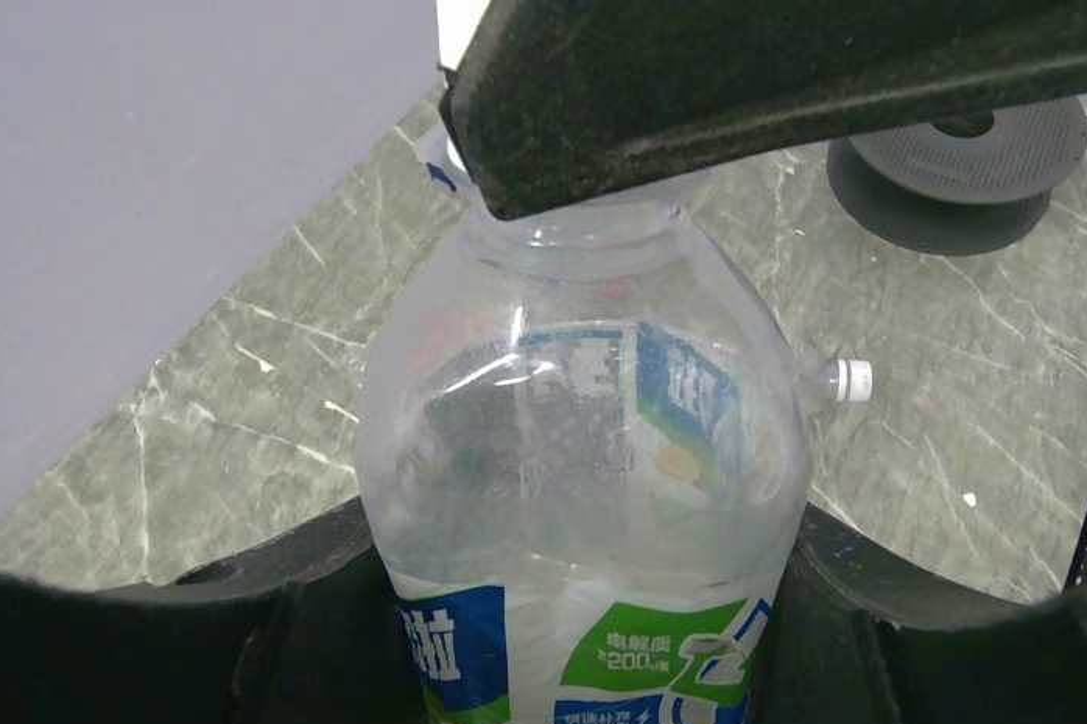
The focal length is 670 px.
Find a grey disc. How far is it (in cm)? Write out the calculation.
Pixel: (986, 159)
Endpoints: (885, 177), (1086, 141)
Size in the image = √((1086 − 885)² + (177 − 141)²) = 204 px
Actual size ≈ 16.9 cm
Depth = focal length × actual size / size in the image = 670 × 16.9 / 204 = 55.5 cm
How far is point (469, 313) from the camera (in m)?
0.08
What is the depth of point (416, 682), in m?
0.10
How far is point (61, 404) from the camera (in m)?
0.53
